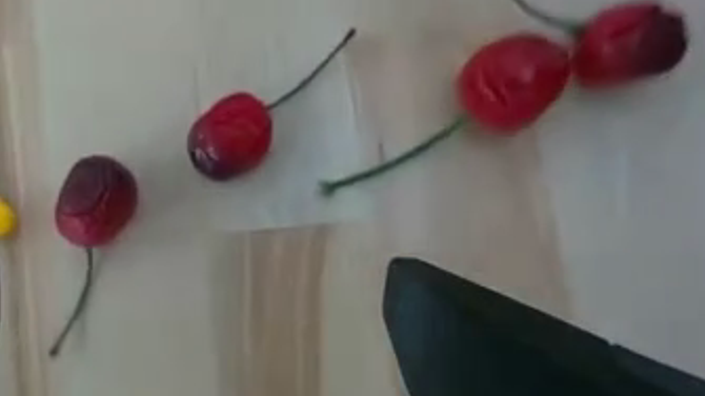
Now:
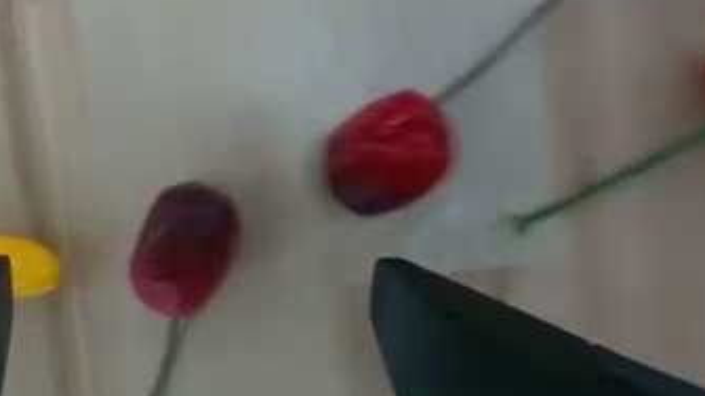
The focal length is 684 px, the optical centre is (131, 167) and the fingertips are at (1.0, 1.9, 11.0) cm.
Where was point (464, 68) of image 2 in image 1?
[296, 82]
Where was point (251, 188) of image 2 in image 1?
[147, 164]
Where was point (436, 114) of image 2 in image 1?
[261, 108]
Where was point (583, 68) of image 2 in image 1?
[376, 81]
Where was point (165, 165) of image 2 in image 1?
[88, 148]
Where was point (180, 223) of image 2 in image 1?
[87, 178]
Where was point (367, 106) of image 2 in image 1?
[215, 104]
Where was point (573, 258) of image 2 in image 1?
[373, 218]
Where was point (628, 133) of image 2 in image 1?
[408, 128]
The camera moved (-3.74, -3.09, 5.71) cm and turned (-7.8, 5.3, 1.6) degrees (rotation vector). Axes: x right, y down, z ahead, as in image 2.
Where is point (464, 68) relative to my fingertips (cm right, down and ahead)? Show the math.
Same point in image 1: (296, 82)
Lens distortion: small
Corrected for the turn = (296, 82) rotated by (7.8, -5.3, -1.6) degrees = (230, -16)
Parallax in x = 230 - 464 = -234 px
Pixels from centre = 230 - 131 = 99 px
Depth = (focal length * move right - pixels from centre * move ahead) / parallax = (684 * (-3.74) - 99 * 5.71) / (-234) = (-2558.16 - 565.29) / (-234) = -3123.45 / (-234) = 13.3 cm
Right of the camera = (x - centre x) * depth / focal length = (464 - 131) * 13.3 / 684 = 6.5 cm
Down from the camera = (y - centre y) * depth / focal length = (68 - 167) * 13.3 / 684 = -1.9 cm
Offset = (right, down, depth) - fingertips = (6.5, -1.9, 13.3) - (1.0, 1.9, 11.0) = (5.5, -3.8, 2.3) cm
Between the fingers? no
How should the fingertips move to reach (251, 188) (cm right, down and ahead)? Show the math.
Same point in image 1: (147, 164)
Lens distortion: small
Corrected for the turn = (147, 164) rotated by (7.8, -5.3, -1.6) degrees = (82, 71)
Parallax in x = 82 - 251 = -169 px
Pixels from centre = 82 - 131 = -49 px
Depth = (focal length * move right - pixels from centre * move ahead) / parallax = (684 * (-3.74) - (-49) * 5.71) / (-169) = (-2558.16 - (-279.79)) / (-169) = -2278.37 / (-169) = 13.5 cm
Right of the camera = (x - centre x) * depth / focal length = (251 - 131) * 13.5 / 684 = 2.4 cm
Down from the camera = (y - centre y) * depth / focal length = (188 - 167) * 13.5 / 684 = 0.4 cm
Offset = (right, down, depth) - fingertips = (2.4, 0.4, 13.5) - (1.0, 1.9, 11.0) = (1.4, -1.5, 2.5) cm
Between the fingers? no
